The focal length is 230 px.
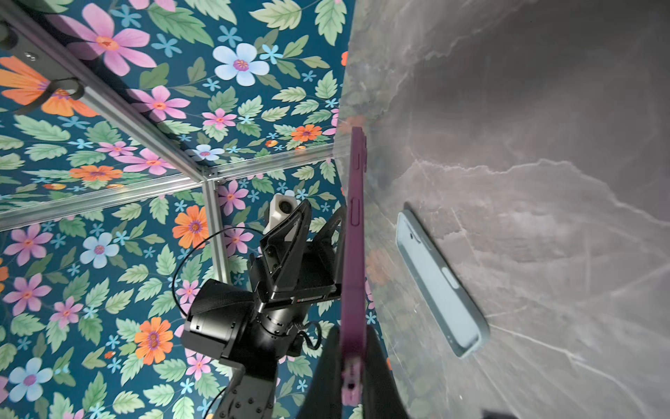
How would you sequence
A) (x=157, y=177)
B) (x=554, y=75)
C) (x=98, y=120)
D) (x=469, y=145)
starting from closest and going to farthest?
(x=554, y=75)
(x=469, y=145)
(x=98, y=120)
(x=157, y=177)

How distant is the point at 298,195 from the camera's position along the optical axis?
2.500 feet

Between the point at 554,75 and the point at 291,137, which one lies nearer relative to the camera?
the point at 554,75

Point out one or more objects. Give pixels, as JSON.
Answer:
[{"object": "purple-cased phone", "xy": [354, 236]}]

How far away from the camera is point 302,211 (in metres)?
0.23

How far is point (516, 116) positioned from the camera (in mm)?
135

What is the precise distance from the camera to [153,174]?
0.64m

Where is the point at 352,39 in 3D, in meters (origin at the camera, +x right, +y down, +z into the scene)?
(0.005, -0.231, 0.352)

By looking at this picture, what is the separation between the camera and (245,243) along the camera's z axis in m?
0.70

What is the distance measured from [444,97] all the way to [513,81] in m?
0.06

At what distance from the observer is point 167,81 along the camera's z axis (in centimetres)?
39.5

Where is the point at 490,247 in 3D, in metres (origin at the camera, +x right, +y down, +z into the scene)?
(0.107, 0.032, 0.179)

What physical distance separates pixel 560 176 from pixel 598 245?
0.04 meters

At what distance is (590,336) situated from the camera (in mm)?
123

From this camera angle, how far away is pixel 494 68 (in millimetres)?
142

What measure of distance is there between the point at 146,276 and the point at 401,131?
2.530 ft

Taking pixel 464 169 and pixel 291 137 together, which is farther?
pixel 291 137

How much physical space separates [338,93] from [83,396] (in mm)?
921
